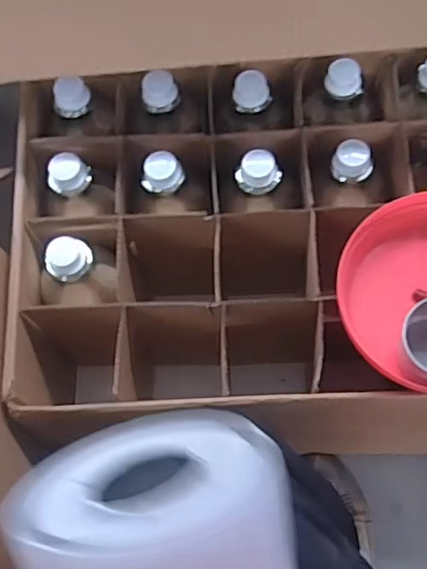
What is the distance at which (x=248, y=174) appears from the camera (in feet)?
2.433

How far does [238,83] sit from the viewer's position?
795mm

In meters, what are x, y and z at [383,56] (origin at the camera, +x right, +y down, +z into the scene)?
(0.236, -0.301, 0.843)

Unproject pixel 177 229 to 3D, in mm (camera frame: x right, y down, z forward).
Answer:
(-43, -62, 743)

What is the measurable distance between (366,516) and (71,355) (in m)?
0.498

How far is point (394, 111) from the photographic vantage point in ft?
2.626

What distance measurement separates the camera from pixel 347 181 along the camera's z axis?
30.27 inches

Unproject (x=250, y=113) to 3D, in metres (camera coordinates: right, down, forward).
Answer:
(0.053, -0.219, 0.820)

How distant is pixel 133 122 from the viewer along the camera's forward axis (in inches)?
34.14

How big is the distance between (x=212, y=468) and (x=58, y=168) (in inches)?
22.33

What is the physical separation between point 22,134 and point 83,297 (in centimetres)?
23.2

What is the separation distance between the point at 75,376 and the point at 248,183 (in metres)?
0.400

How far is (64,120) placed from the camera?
86.7 centimetres

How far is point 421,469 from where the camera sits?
2.591 feet

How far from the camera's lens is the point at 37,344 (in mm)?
780

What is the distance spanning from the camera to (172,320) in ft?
2.329
